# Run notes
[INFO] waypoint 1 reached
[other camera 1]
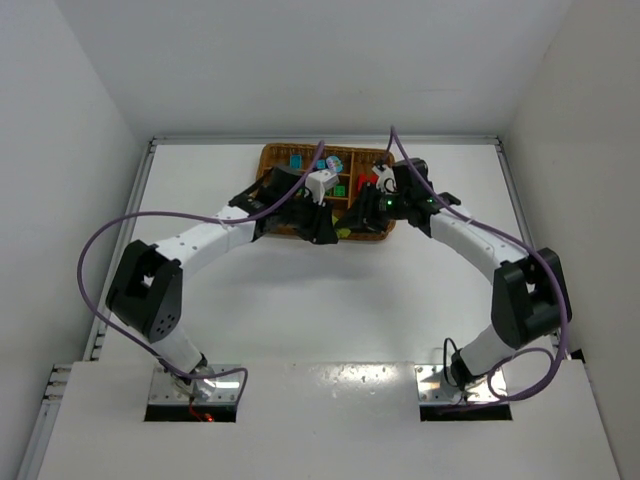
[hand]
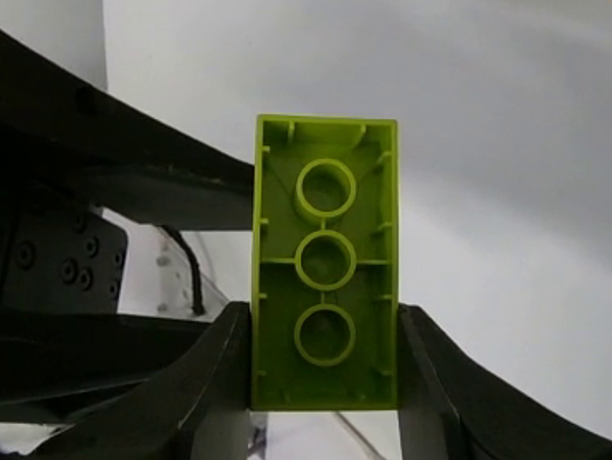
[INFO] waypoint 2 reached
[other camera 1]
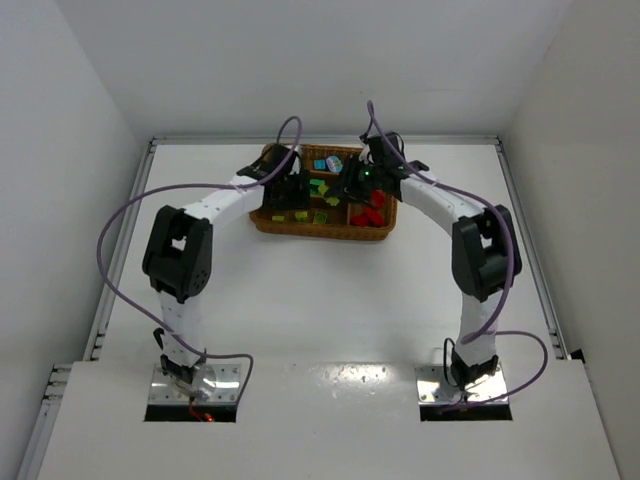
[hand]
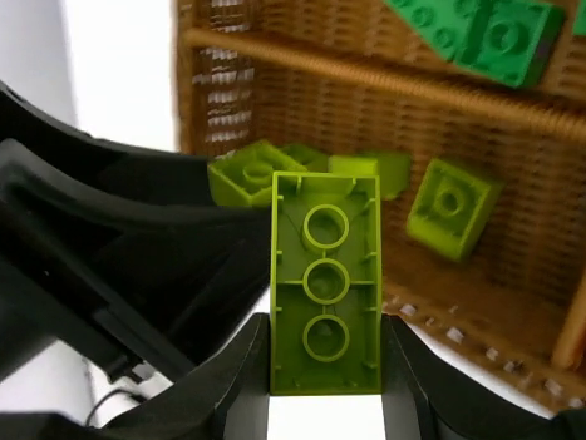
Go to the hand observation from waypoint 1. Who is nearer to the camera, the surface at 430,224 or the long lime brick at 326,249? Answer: the long lime brick at 326,249
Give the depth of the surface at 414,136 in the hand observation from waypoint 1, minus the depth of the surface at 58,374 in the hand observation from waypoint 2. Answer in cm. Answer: -47.3 cm
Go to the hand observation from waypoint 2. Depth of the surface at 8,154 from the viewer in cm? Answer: about 14.7 cm
